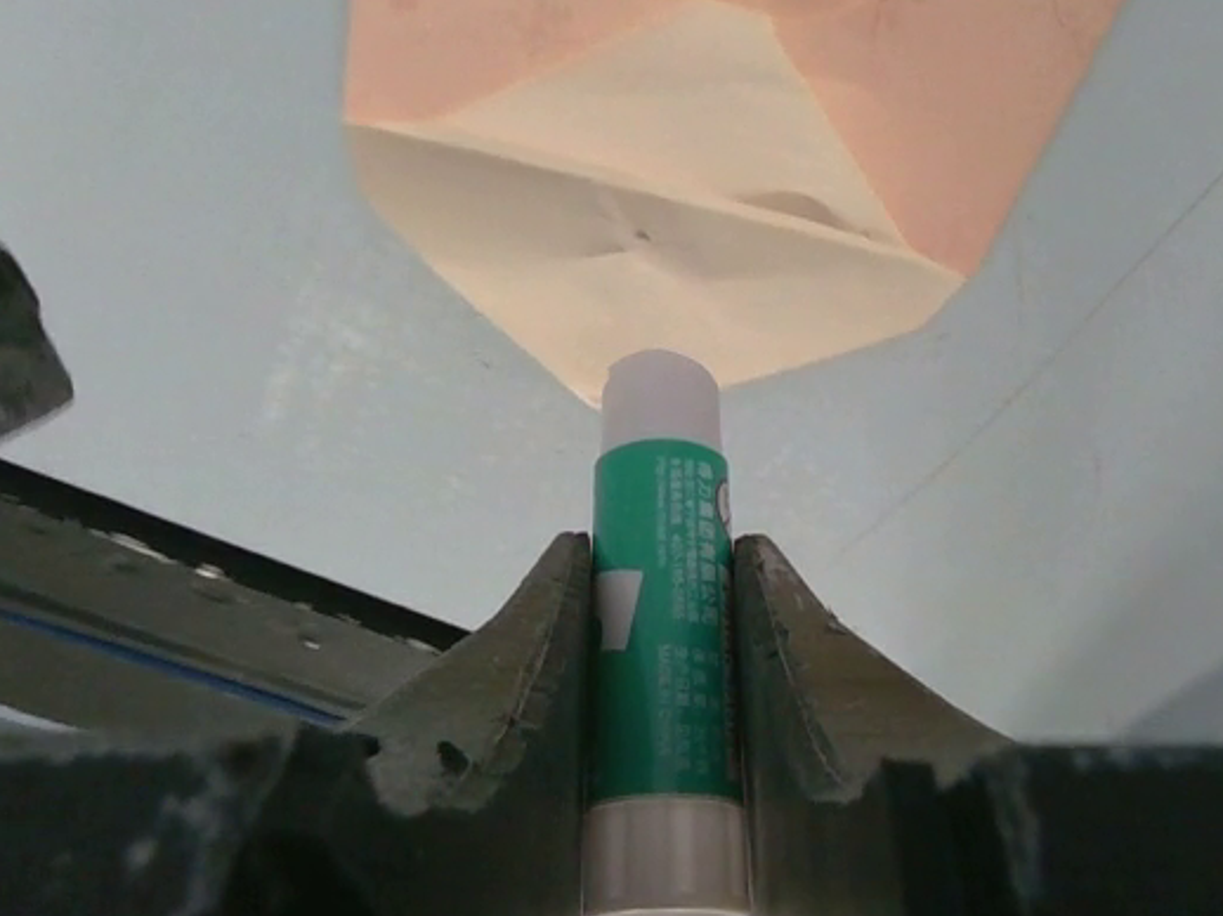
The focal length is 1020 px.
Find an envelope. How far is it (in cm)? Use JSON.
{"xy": [718, 67], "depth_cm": 22.9}
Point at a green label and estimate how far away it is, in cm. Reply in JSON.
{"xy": [662, 744], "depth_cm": 12.0}
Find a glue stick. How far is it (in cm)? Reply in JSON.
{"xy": [662, 827], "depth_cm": 11.5}
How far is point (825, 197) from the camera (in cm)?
25.0
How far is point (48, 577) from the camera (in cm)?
34.5
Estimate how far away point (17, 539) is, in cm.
33.3
